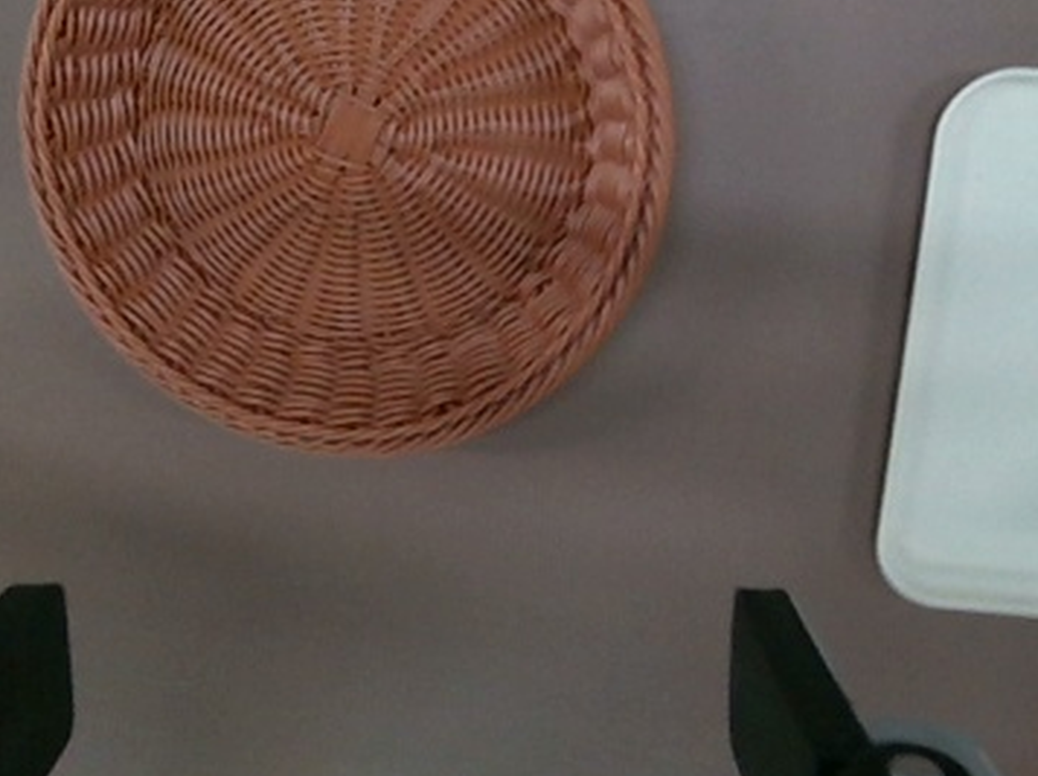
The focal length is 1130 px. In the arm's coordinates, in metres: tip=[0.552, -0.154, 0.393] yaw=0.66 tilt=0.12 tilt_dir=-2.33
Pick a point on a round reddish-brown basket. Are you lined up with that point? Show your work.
Round reddish-brown basket: pixel (347, 111)
Going straight down, the gripper lands at: (558, 206)
Offset right in the image ≈ -0.100 m
Offset up in the image ≈ 0.044 m
Image right, in the arm's axes = (cos(yaw), sin(yaw)) = (cos(0.66), sin(0.66)) = (0.790, 0.613)
Image up, in the arm's axes = (-sin(yaw), cos(yaw)) = (-0.613, 0.790)
Move = offset right × image right + offset up × image up = -0.100 × (0.790, 0.613) + 0.044 × (-0.613, 0.790) = (-0.106, -0.027) m
Target = tip + move = (0.552, -0.154) + (-0.106, -0.027) = (0.446, -0.181) m
Length of the move = √((-0.106)² + (-0.027)²) = 0.109 m
Lined up (within 0.02 m)? 0.109 ≥ 0.02, so no
